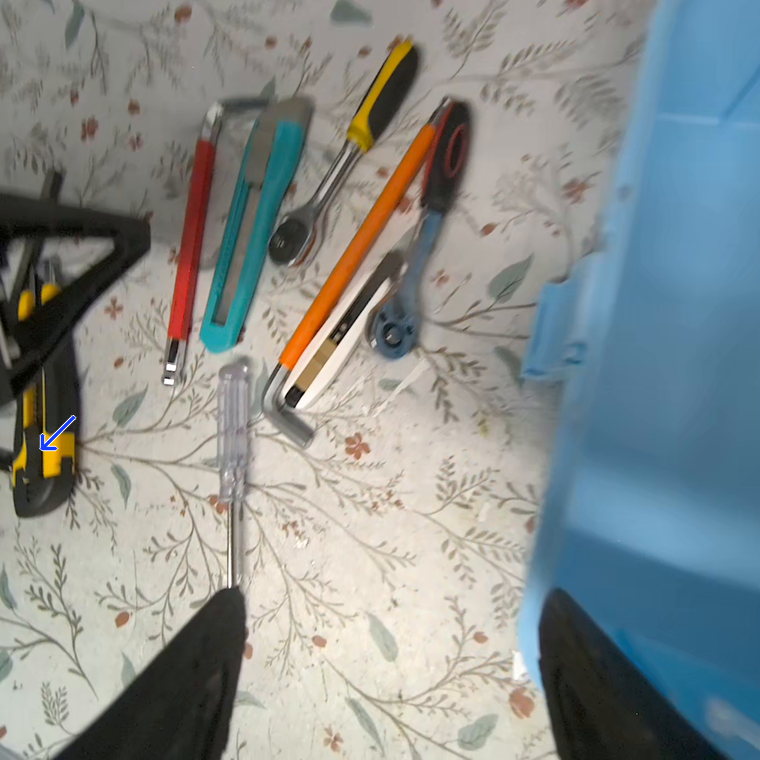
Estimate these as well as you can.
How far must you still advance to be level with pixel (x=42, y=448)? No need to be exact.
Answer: 16 centimeters along the approach axis.
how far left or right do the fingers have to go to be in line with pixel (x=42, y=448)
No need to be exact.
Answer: 21 centimeters to the left to line up with pixel (x=42, y=448).
